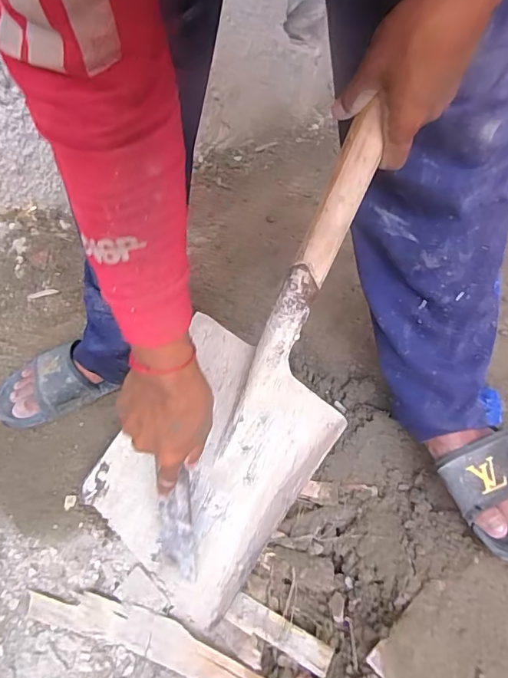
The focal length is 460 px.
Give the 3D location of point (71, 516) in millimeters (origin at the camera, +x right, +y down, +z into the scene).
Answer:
(-233, 226, 601)

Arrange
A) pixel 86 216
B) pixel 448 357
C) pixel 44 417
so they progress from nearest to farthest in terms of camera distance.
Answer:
pixel 86 216 < pixel 448 357 < pixel 44 417

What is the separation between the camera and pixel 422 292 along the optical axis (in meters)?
0.55

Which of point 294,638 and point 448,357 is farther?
point 448,357

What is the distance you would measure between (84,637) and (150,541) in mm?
115

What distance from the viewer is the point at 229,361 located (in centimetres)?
56.9

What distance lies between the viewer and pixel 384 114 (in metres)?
0.37

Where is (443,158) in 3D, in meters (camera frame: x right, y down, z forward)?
(0.194, -0.185, 0.460)

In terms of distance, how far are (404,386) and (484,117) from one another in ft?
1.11

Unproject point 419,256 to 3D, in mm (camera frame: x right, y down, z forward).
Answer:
(190, -95, 522)

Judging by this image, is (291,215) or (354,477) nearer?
(354,477)

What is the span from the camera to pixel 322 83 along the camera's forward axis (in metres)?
1.27

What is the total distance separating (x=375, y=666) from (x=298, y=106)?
1243 mm

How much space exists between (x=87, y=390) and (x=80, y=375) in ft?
0.09

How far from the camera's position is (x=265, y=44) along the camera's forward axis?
3.503ft

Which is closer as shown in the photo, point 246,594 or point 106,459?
point 246,594

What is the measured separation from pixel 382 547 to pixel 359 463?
0.397ft

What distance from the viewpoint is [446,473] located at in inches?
22.65

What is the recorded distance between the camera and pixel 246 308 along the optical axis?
0.86 metres

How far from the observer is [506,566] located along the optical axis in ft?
1.72

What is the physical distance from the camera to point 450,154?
455 millimetres

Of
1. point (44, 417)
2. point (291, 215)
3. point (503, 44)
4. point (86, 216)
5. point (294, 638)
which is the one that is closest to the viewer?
point (86, 216)

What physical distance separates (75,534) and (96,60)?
547mm
